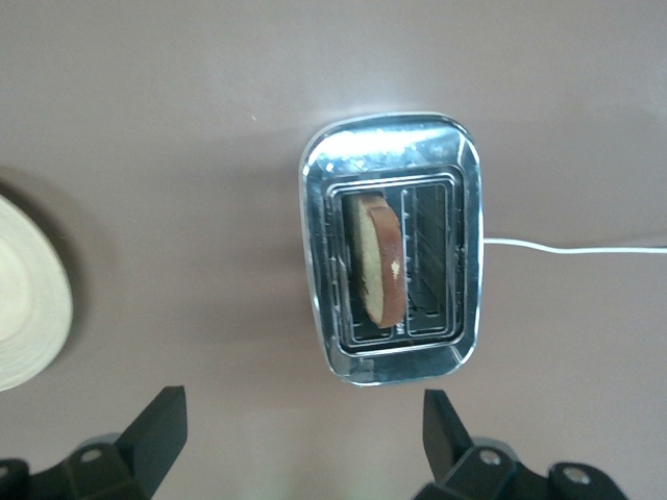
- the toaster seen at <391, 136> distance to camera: 31.9cm
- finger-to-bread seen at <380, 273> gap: 15.3cm
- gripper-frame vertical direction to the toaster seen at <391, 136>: up
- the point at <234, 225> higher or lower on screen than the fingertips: higher
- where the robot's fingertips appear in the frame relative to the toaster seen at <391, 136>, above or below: below
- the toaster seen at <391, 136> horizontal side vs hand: right
